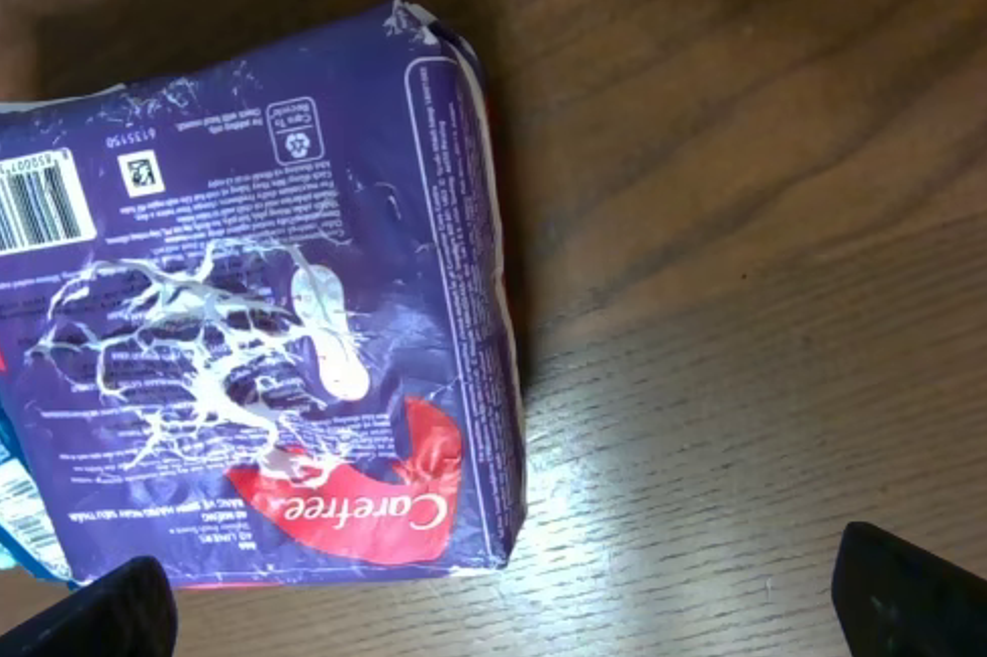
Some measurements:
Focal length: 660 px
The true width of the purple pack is 12.2 cm.
